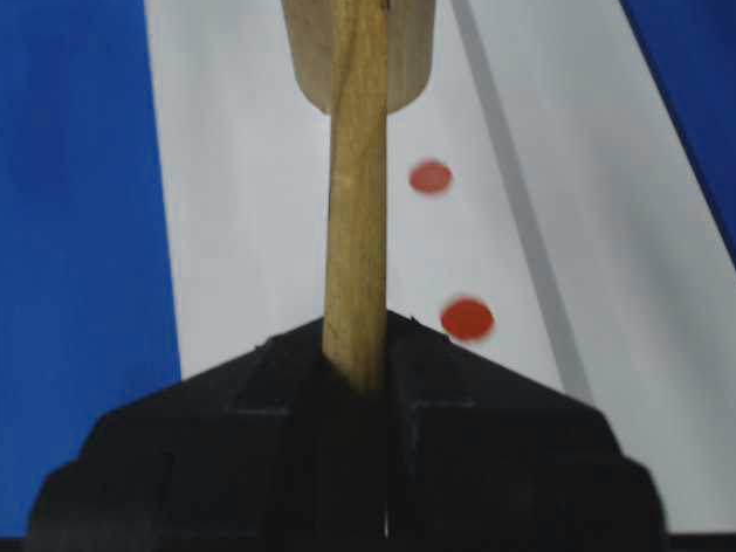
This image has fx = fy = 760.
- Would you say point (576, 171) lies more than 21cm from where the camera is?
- yes
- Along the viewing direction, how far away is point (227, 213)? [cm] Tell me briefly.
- Seen from the camera, point (227, 213) lies at a depth of 33.2cm.
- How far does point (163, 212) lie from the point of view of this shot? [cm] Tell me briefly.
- In this image, the depth of point (163, 212) is roughly 33.7cm.
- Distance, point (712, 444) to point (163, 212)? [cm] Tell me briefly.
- Going straight from point (712, 444) to point (163, 212) covers 24.2cm.
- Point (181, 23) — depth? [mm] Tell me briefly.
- The depth of point (181, 23) is 376mm.
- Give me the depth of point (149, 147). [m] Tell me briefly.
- Point (149, 147) lies at roughly 0.352m from the camera.
